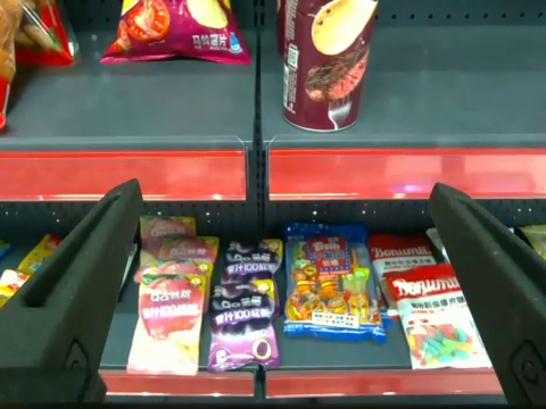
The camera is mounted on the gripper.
- How distant is point (x=212, y=144) from point (x=357, y=235) in m? Roughly is fine. Just the number.
= 0.50
- Estimate the distance that separates point (x=113, y=88) and point (x=180, y=167). Answer in m. Roughly is fine. Just the number.
= 0.15
- Tell me how much more distant point (x=113, y=88) is than point (x=472, y=169). Answer in m. Roughly is fine. Just the number.
= 0.07
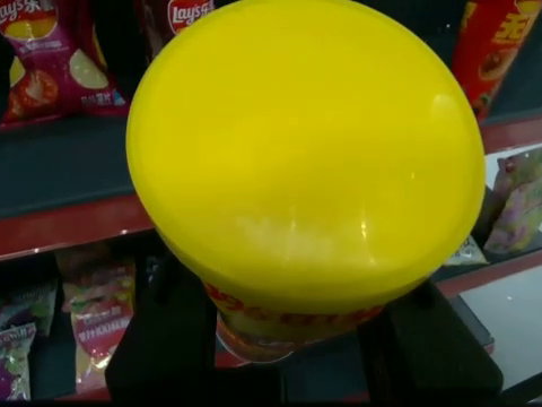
- How distant is point (x=431, y=17) from point (x=121, y=76) in m? Roughly is fine. Just the number.
= 0.59
- Estimate the distance that separates point (x=17, y=242) and point (x=507, y=332). Answer in m. Roughly is fine. Just the number.
= 1.59
- Tell me how much more distant point (x=121, y=76) is than point (x=129, y=216). Answer in m. Roughly is fine. Just the number.
= 0.19
